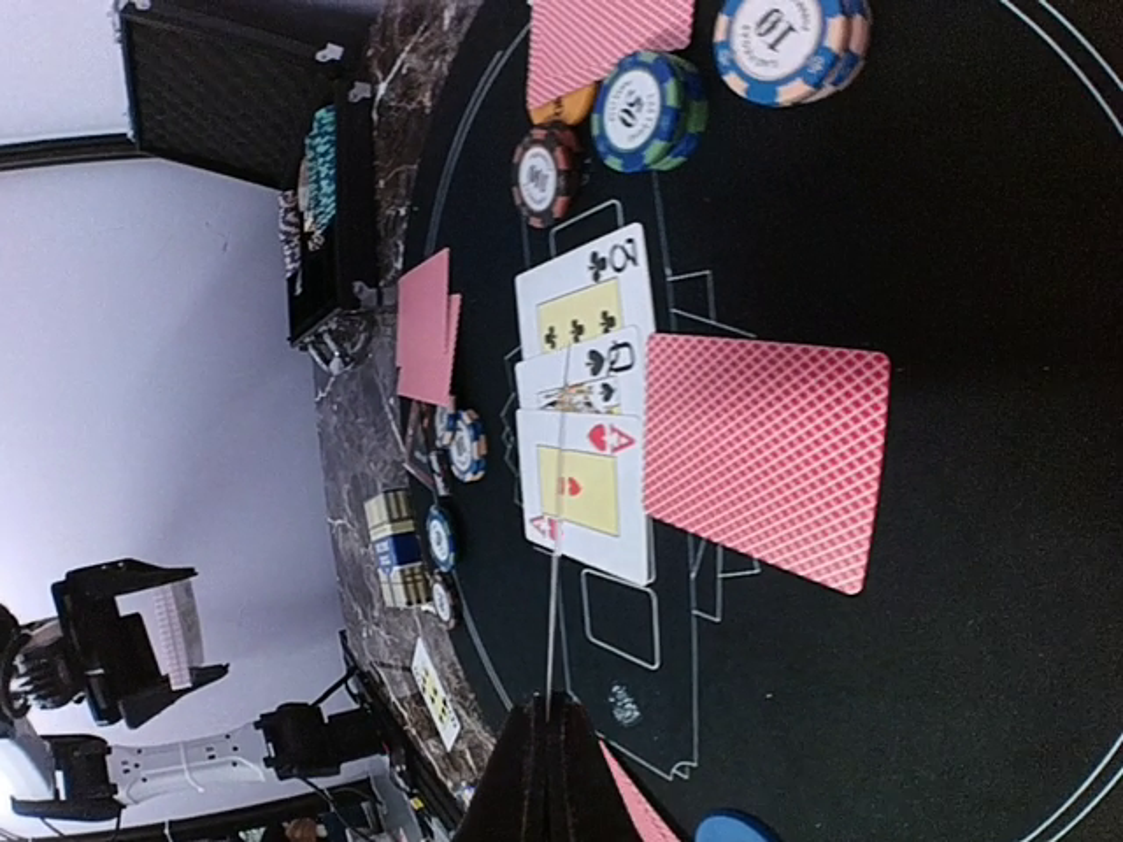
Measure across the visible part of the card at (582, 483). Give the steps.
Actual span ≈ 6.2 cm
Endpoints: (579, 415), (587, 563)
Span in the image = √((587 − 579)² + (563 − 415)²) = 148 px
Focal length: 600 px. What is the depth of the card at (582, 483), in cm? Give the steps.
Distance from the camera = focal length × actual span / span in the image = 600 × 6.2 / 148 = 25.1 cm
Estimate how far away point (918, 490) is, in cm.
12.2
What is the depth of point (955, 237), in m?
0.11
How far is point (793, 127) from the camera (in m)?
0.14
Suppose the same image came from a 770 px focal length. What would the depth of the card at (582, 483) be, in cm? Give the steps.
Distance from the camera = focal length × actual span / span in the image = 770 × 6.2 / 148 = 32.3 cm
